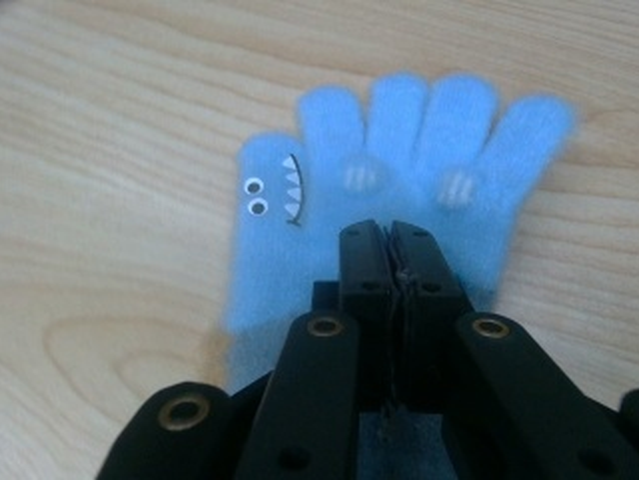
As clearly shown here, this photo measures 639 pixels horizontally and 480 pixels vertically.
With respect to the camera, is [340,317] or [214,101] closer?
[340,317]

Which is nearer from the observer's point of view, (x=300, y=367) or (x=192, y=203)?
(x=300, y=367)

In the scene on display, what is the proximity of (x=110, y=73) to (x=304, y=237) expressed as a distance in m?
0.11

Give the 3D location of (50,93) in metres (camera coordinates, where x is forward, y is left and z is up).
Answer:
(0.151, 0.091, 0.050)

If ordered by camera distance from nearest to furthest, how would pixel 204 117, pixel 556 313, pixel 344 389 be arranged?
pixel 344 389
pixel 556 313
pixel 204 117

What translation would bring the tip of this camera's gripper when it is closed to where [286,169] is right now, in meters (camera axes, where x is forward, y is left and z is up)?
(0.003, 0.022, 0.025)

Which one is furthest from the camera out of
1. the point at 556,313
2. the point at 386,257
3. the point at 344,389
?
the point at 556,313

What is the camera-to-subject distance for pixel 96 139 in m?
0.14

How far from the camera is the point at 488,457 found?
2.40 inches

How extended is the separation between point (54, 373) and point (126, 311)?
21mm

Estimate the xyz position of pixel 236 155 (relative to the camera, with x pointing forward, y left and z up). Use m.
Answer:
(0.137, 0.026, 0.027)

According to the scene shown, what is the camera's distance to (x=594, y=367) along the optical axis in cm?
10.4

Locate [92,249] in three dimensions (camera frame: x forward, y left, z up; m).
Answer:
(0.124, 0.063, -0.003)

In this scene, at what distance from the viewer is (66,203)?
0.13 m

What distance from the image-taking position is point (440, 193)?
0.11 meters

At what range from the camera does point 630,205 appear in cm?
12.4

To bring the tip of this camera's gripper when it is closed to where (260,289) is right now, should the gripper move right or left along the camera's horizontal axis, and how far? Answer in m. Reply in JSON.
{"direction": "left", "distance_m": 0.027}

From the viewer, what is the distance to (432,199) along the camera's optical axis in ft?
0.35

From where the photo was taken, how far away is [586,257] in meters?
0.12

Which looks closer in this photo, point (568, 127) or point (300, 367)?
point (300, 367)

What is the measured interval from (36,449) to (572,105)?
7.15 inches

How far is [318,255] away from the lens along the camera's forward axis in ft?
0.32

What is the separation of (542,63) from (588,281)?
0.274 ft

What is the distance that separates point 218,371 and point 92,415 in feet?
0.10

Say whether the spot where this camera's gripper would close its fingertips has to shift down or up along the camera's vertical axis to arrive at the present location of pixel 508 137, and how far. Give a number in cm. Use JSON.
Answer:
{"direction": "up", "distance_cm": 3.4}

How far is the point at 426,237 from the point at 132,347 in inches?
3.06

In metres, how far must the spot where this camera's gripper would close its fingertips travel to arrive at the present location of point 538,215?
0.05
